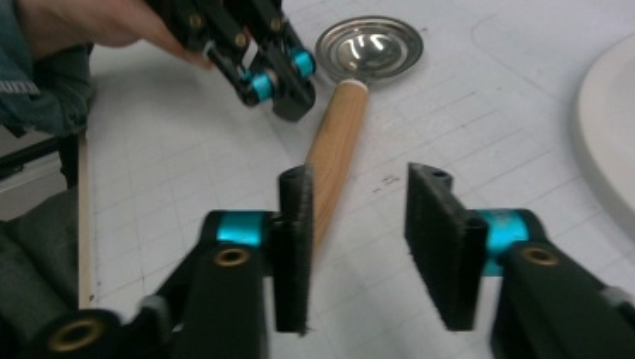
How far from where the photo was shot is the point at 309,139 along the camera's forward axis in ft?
0.747

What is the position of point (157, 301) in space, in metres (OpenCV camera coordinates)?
(-0.028, 0.021, 0.065)

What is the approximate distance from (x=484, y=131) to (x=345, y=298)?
0.121 meters

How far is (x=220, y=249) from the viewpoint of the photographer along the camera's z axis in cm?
7.0

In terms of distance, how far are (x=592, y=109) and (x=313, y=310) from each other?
0.567 ft

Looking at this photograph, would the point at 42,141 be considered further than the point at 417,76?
Yes

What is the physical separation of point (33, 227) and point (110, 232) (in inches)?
6.60

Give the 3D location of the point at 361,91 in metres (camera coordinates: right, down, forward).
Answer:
(0.026, -0.052, 0.223)

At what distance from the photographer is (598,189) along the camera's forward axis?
6.59 inches

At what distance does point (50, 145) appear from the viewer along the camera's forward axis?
1324 millimetres

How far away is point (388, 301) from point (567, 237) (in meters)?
0.083

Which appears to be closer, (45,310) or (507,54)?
(507,54)

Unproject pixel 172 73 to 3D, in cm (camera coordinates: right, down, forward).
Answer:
(-11.8, -8.7, 30.6)

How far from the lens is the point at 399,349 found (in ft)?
0.475

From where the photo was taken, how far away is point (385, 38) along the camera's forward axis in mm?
262

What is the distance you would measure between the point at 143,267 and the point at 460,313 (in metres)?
0.167

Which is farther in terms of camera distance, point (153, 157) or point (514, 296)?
point (153, 157)

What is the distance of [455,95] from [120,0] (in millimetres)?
197

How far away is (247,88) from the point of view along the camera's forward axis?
7.37 inches

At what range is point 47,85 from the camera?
26.9 cm

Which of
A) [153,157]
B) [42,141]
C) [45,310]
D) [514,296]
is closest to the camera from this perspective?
[514,296]

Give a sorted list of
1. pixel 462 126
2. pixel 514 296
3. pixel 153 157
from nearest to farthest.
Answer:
1. pixel 514 296
2. pixel 462 126
3. pixel 153 157

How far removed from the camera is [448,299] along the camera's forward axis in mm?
76
